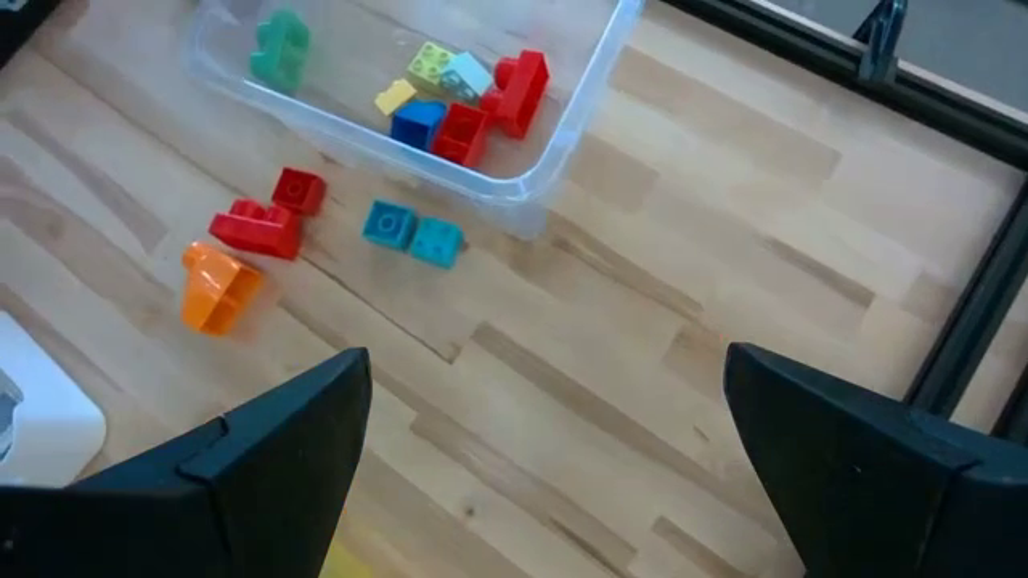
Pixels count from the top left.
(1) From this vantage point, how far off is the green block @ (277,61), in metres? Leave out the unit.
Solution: 0.456
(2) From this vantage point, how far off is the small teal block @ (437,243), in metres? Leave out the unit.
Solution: 0.406
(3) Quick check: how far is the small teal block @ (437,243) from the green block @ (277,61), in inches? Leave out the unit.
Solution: 8.9
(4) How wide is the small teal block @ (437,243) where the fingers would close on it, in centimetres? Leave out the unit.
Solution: 3.7
